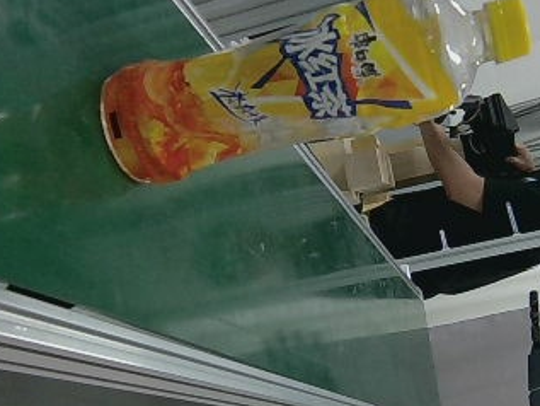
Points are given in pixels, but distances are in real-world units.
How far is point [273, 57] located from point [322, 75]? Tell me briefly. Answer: Roughly 1 in.
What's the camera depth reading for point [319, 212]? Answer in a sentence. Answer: I'd say 34 in.
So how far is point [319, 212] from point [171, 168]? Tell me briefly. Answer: 18 in or so.
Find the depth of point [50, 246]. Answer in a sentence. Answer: It's 14 in away.
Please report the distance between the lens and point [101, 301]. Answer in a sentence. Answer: I'd say 15 in.
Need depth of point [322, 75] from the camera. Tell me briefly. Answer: About 15 in.
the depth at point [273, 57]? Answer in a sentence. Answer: It's 16 in away.
